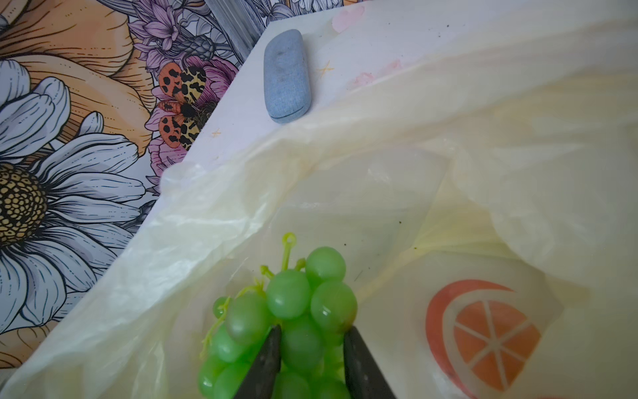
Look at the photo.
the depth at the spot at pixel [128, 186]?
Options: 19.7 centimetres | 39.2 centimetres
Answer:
39.2 centimetres
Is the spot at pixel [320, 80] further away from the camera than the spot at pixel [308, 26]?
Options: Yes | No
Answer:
No
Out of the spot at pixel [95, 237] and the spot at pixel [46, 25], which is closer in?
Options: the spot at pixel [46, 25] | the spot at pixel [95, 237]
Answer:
the spot at pixel [46, 25]
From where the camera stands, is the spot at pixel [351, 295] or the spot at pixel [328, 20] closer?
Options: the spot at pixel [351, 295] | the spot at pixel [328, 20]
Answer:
the spot at pixel [351, 295]
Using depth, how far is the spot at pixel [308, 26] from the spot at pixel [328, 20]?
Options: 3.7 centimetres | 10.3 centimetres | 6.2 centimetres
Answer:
3.7 centimetres
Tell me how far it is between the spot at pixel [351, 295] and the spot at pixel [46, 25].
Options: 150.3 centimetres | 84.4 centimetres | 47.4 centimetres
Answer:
47.4 centimetres
